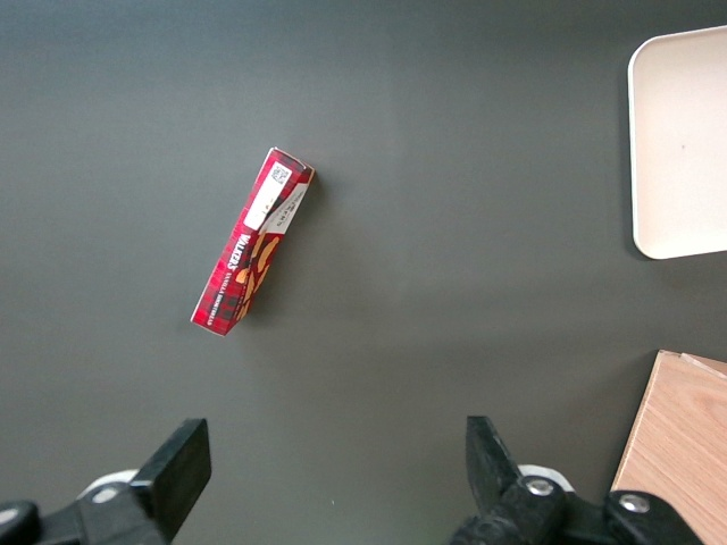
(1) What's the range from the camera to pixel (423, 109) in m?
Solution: That's 0.535 m.
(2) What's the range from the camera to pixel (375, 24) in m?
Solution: That's 0.518 m.
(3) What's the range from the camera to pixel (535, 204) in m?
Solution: That's 0.554 m.
